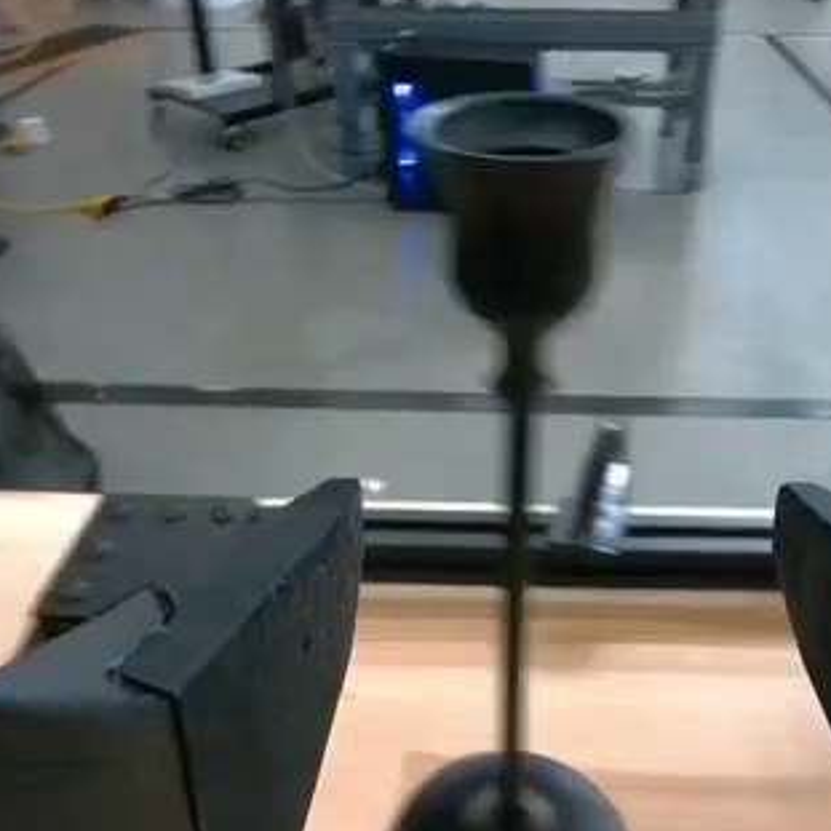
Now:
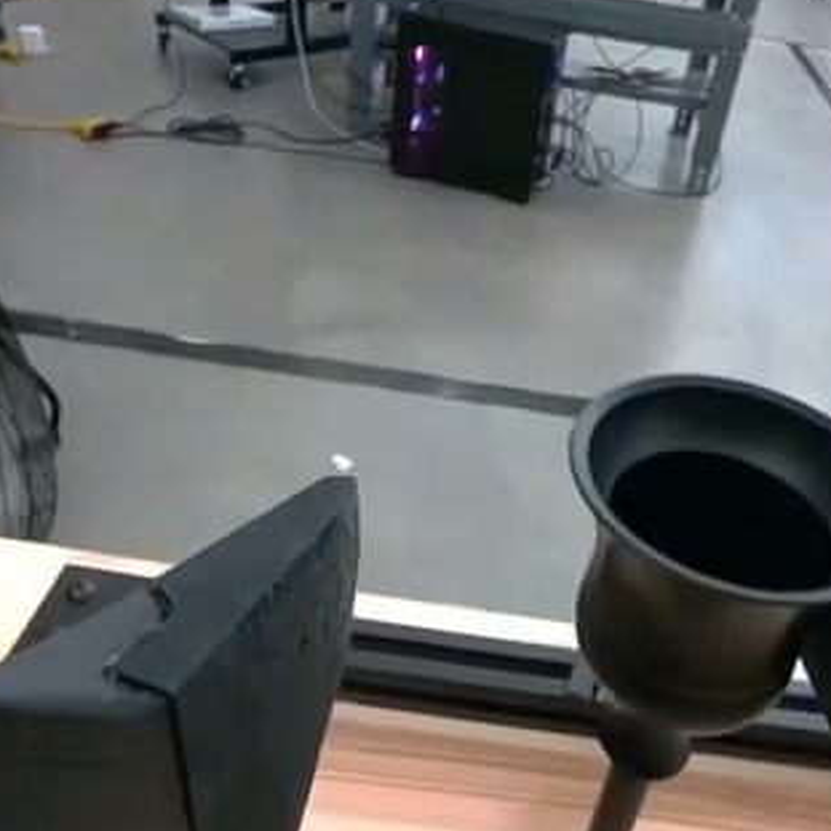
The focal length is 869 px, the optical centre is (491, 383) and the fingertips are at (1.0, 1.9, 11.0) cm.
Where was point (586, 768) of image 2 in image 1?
[598, 611]
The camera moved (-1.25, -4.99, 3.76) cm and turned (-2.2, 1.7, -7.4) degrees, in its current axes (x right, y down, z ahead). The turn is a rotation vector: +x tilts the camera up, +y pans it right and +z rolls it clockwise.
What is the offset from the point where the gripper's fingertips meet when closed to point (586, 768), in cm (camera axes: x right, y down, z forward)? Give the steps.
Match in image 1: (598, 611)
Lens distortion: small
With the camera's turn undone = (598, 611) rotated by (2.2, -1.7, 7.4) degrees = (543, 585)
Parallax in y = 585 - 768 = -183 px
Pixels from centre = 585 - 383 = 202 px
Depth = (focal length * move down - pixels from centre * move ahead) / parallax = (869 * (-4.99) - 202 * 3.76) / (-183) = (-4336.31 - 759.52) / (-183) = -5095.83 / (-183) = 27.8 cm
Right of the camera = (x - centre x) * depth / focal length = (586 - 491) * 27.8 / 869 = 3.0 cm
Down from the camera = (y - centre y) * depth / focal length = (768 - 383) * 27.8 / 869 = 12.3 cm
From the fingertips = (right, down, depth) - fingertips = (3.0, 12.3, 27.8) - (1.0, 1.9, 11.0) = (2.0, 10.4, 16.8) cm
Is that point where the fingertips would close? no
